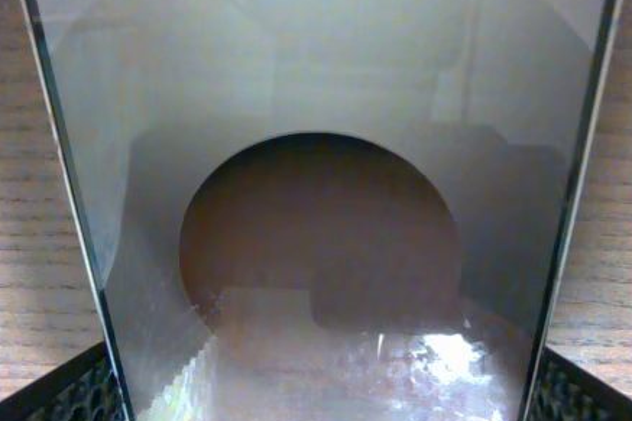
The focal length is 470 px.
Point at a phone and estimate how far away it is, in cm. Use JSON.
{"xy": [324, 100], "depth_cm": 7.5}
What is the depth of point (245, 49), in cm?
7.2
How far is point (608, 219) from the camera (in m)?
0.083
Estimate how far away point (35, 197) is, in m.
0.082
